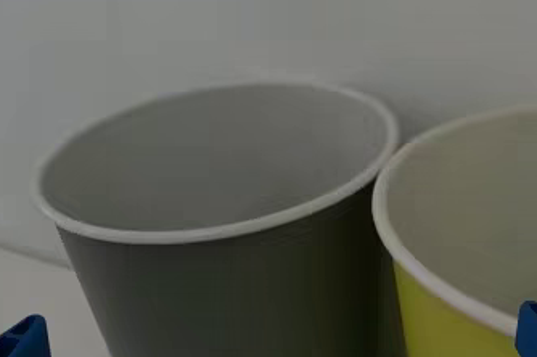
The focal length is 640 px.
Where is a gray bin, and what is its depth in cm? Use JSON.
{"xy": [233, 277], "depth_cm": 28.6}
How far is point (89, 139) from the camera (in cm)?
38.5
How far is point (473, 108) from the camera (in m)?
0.39
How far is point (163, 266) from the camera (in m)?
0.28
